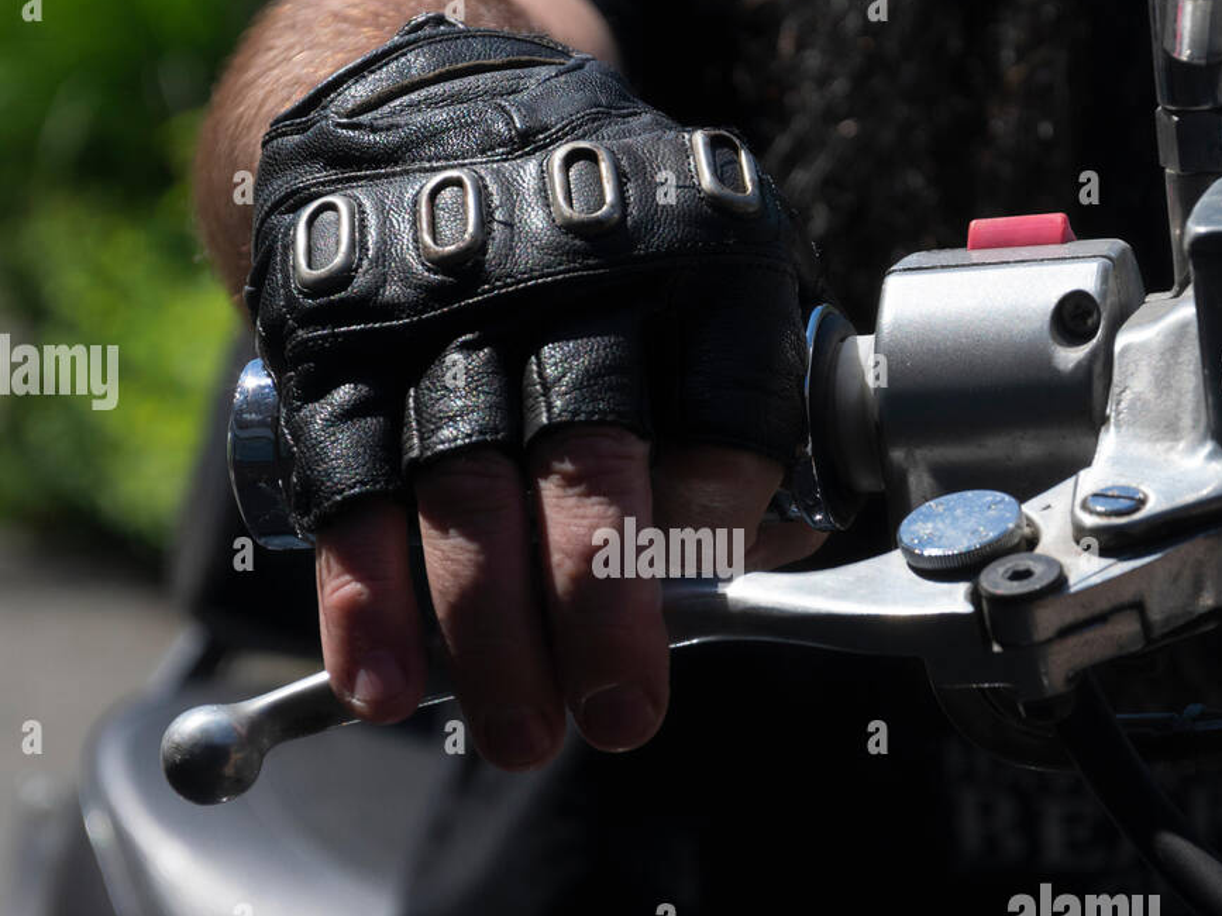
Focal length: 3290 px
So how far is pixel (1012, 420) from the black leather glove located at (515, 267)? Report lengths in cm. 10.1 cm
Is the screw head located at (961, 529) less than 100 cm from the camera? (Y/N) Y
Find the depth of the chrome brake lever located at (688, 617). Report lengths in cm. 63.5 cm
